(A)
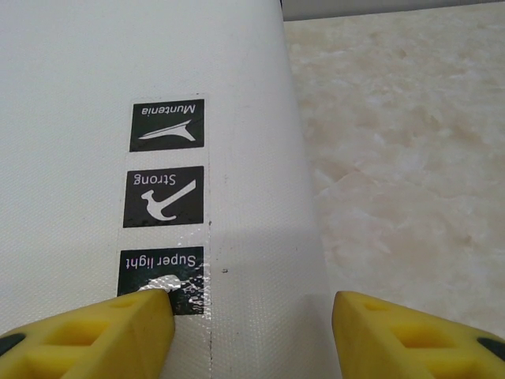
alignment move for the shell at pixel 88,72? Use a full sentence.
Getting the TCP in line with the shell at pixel 88,72 takes 8.3 centimeters to the left and 5.8 centimeters up.
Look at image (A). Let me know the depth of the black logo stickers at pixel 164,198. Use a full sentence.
The black logo stickers at pixel 164,198 appears at a camera distance of 12.8 centimeters.
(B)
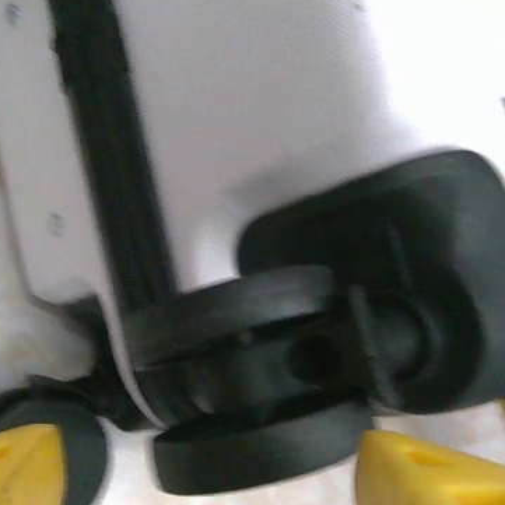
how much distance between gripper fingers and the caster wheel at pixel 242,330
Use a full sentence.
From the end effector fingertips to the caster wheel at pixel 242,330 it is 3.8 centimeters.
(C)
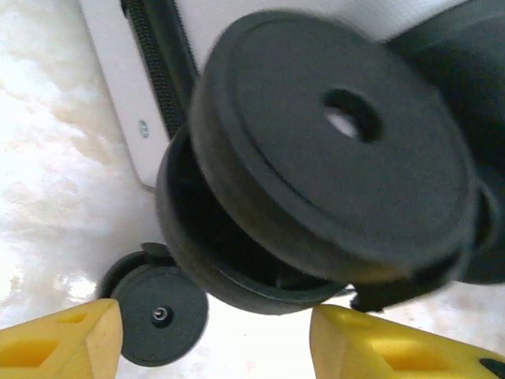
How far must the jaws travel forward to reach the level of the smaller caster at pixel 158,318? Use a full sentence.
Counting only the direction the gripper points, the smaller caster at pixel 158,318 is ahead of the jaw tips by 7.9 centimeters.
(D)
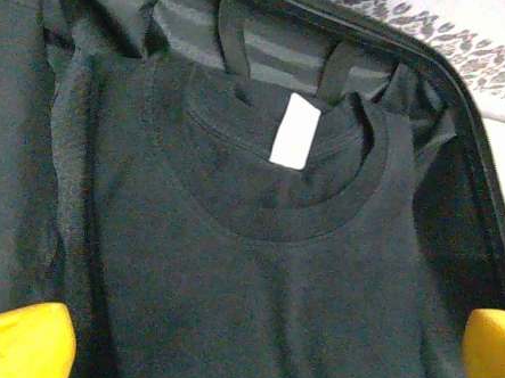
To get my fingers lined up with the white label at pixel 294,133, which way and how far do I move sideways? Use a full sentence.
Seen from the wrist camera, the white label at pixel 294,133 is offset from the fingertips by 1.7 centimeters to the right.
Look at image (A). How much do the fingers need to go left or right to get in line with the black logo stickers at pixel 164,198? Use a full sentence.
The left/right displacement of the black logo stickers at pixel 164,198 relative to the tool tip is 3.5 centimeters to the left.
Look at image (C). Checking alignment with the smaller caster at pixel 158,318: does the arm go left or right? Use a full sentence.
The side of the gripper that the smaller caster at pixel 158,318 is on is the left.
